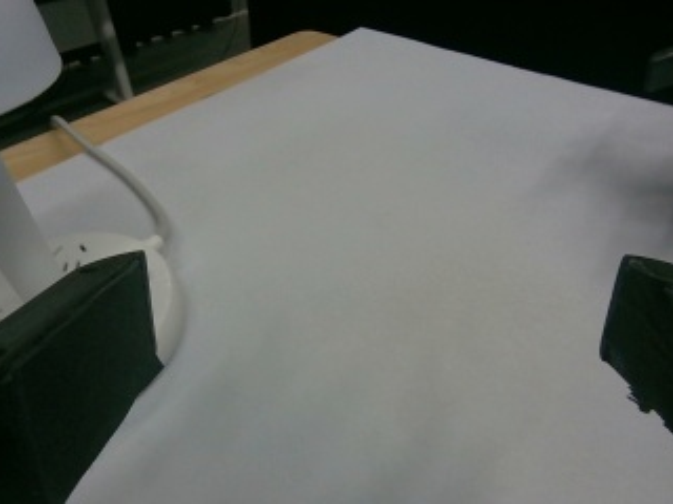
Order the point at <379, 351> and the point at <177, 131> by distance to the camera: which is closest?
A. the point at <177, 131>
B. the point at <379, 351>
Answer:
B
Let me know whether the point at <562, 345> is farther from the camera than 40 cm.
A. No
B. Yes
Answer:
A
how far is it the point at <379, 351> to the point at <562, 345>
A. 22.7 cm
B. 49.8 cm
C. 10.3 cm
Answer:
C
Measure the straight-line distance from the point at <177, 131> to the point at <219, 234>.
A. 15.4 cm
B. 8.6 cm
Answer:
A
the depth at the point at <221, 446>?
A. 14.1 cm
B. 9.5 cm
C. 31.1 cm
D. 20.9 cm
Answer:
D
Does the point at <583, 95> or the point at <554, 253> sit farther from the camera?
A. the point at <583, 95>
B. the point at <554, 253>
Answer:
A
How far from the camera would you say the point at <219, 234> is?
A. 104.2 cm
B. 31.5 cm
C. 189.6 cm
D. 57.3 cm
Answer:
B
